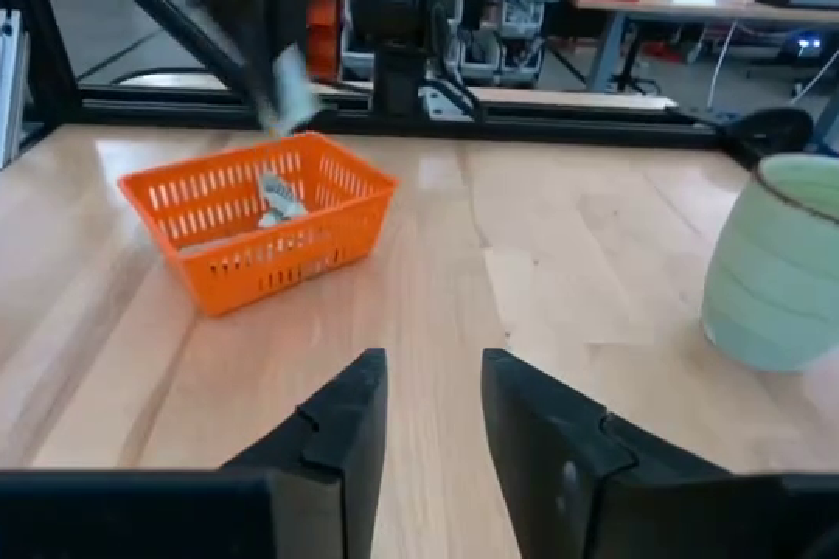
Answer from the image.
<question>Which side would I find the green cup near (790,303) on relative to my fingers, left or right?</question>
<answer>right</answer>
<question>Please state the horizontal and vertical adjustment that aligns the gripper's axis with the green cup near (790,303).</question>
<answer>right 19.6 centimetres, then down 4.4 centimetres</answer>
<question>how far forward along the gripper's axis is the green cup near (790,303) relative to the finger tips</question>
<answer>approximately 13.9 centimetres</answer>
